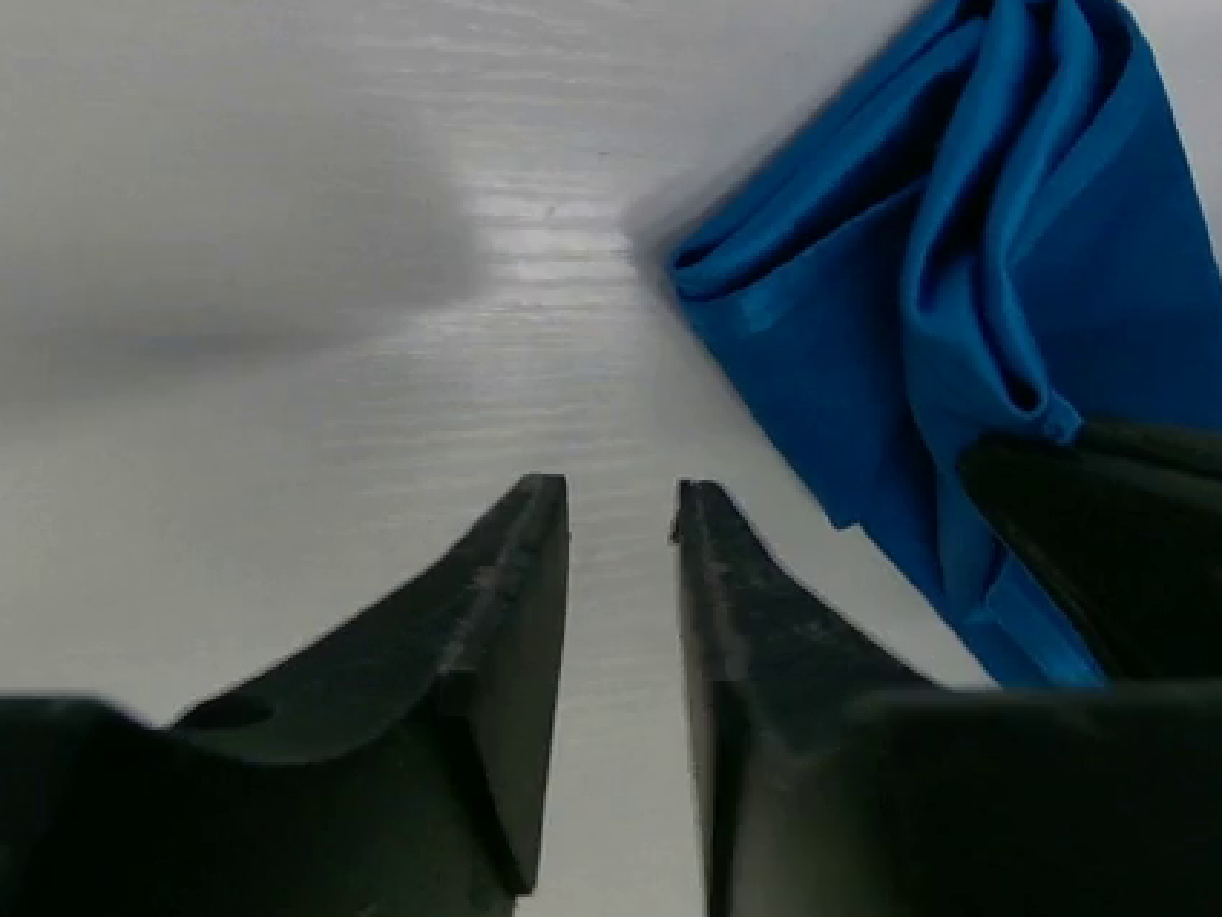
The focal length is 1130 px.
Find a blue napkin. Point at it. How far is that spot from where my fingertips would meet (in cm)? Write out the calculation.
Where the fingertips would meet: pixel (619, 498), depth ≈ 14.9 cm
Blue napkin: pixel (973, 257), depth ≈ 17.6 cm
Forward = object depth - fingertip depth = 17.6 - 14.9 = 2.7 cm
Right of the fingertips ≈ 5.4 cm
Down from the fingertips ≈ -3.5 cm
Distance = √(forward² + right² + down²) = √(2.7² + 5.4² + (-3.5)²) = 7.0 cm
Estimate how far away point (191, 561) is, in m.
0.17
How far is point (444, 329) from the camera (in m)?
0.17
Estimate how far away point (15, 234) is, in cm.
14.2
